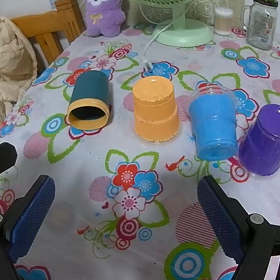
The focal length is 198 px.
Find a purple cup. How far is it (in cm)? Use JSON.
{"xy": [266, 142], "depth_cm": 17.8}
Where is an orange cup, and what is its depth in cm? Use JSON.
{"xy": [155, 109], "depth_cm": 24.4}
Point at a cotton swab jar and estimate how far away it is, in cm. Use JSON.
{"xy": [223, 20], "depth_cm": 45.0}
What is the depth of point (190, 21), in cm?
51.6
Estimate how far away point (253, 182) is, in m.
0.213
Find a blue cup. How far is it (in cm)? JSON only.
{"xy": [215, 127], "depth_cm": 22.2}
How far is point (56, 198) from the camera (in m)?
0.256
